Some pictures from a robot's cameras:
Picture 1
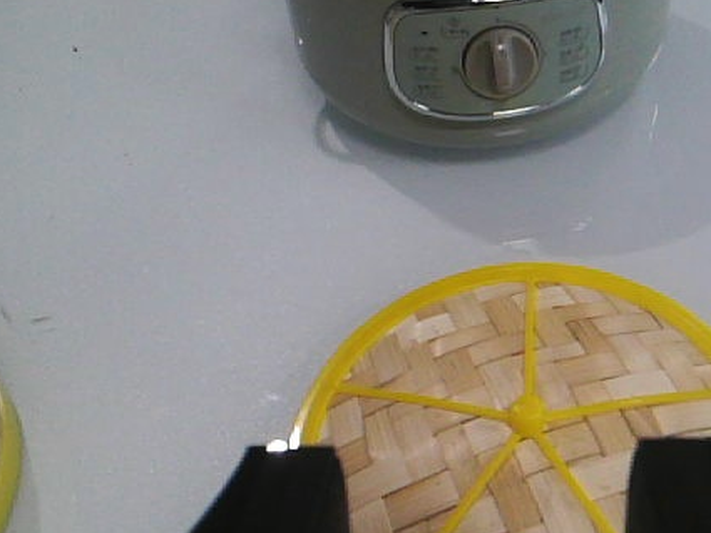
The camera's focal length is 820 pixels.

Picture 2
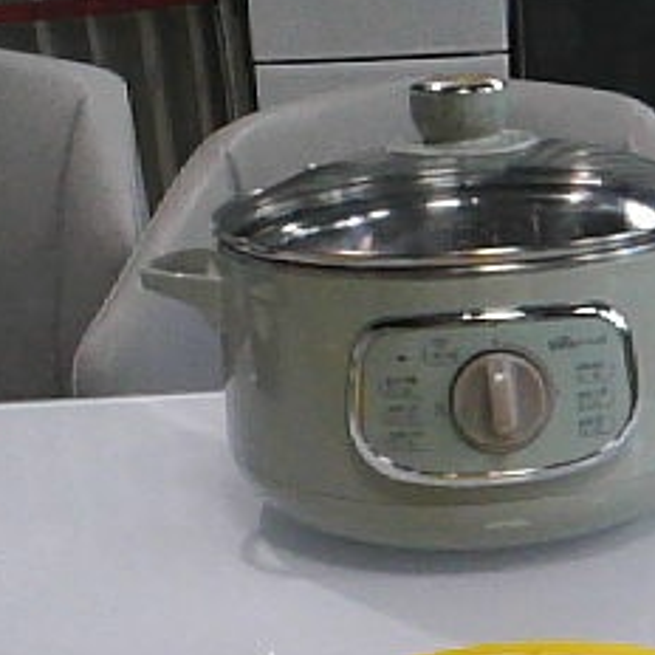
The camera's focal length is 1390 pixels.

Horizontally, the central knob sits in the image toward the right.
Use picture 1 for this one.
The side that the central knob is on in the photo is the right.
